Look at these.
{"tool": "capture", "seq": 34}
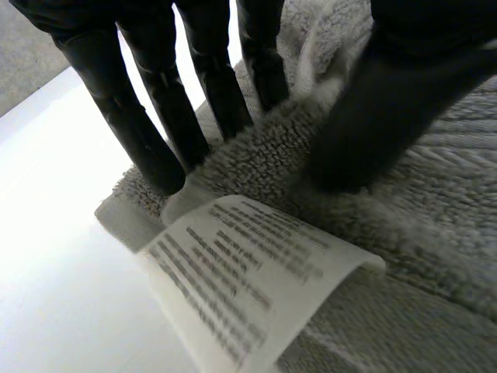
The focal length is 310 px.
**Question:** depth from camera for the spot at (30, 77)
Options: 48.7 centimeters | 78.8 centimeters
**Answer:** 48.7 centimeters

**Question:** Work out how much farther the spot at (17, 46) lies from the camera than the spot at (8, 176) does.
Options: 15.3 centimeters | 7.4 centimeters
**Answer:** 15.3 centimeters

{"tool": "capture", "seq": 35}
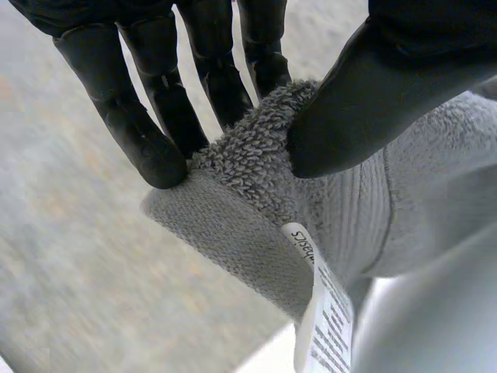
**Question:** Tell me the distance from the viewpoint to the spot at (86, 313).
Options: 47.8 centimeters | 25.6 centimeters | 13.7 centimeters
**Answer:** 47.8 centimeters

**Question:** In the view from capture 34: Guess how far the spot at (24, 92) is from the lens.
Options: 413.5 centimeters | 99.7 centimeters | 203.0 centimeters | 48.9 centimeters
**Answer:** 48.9 centimeters

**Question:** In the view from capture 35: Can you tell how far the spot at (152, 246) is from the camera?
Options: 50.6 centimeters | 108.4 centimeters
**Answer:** 50.6 centimeters

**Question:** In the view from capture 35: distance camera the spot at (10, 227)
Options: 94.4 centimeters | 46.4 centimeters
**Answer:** 46.4 centimeters

